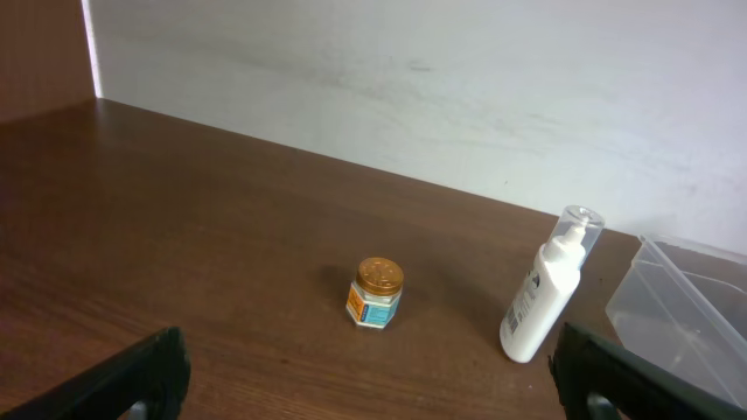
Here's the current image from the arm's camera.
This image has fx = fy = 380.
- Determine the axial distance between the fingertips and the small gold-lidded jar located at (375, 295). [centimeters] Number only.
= 17.2
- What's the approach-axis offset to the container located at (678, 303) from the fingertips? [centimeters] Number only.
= 17.2
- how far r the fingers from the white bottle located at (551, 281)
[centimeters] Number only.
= 22.8
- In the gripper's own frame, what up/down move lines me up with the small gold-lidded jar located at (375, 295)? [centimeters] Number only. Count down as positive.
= 12.2
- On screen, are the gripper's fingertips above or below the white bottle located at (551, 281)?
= below
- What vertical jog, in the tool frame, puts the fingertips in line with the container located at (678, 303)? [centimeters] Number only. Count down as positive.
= 13.2
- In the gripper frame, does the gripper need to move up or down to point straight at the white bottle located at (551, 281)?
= down
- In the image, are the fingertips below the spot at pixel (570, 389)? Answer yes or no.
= no
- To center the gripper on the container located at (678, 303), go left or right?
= right
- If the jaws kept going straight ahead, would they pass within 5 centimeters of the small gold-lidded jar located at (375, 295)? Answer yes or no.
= no
